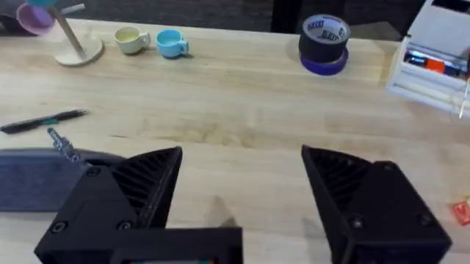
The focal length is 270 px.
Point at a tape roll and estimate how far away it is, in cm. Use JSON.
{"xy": [325, 34], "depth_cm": 57.8}
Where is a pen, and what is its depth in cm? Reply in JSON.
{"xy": [20, 127], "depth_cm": 47.2}
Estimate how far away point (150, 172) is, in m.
0.152
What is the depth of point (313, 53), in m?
0.534
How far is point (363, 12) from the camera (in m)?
2.105
